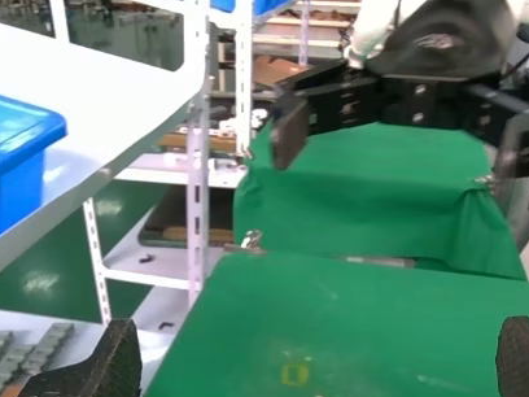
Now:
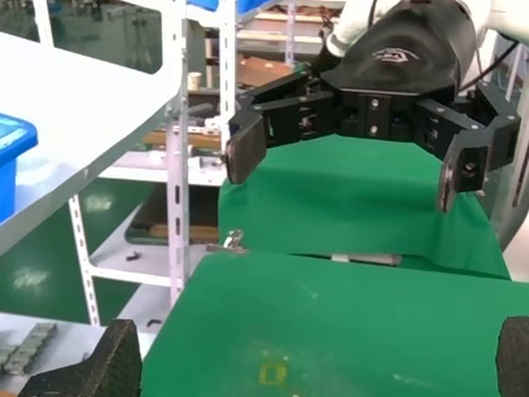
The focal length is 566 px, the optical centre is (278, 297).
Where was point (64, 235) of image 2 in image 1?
[77, 237]
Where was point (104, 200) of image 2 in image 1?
[115, 204]
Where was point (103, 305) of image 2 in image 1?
[115, 307]
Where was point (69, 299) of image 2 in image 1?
[82, 300]
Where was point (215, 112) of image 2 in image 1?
[230, 114]
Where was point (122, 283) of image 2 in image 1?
[135, 285]
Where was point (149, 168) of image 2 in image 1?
[165, 169]
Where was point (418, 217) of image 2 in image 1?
[435, 219]
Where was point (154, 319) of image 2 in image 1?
[166, 322]
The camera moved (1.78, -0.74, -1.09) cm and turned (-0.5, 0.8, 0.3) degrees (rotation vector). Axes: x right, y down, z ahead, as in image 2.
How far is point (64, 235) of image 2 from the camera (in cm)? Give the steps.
Match in image 1: (77, 237)
Lens distortion: small
With the camera's turn undone = (77, 237) rotated by (0.5, -0.8, -0.3) degrees = (68, 233)
Parallax in x = 68 - 64 = 4 px, too small to triangulate
Depth by eye ≈ 248.8 cm
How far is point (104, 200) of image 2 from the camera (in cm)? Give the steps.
Match in image 1: (115, 204)
Lens distortion: small
With the camera's turn undone = (115, 204) rotated by (0.5, -0.8, -0.3) degrees = (106, 199)
Parallax in x = 106 - 104 = 2 px, too small to triangulate
Depth by eye ≈ 281.4 cm
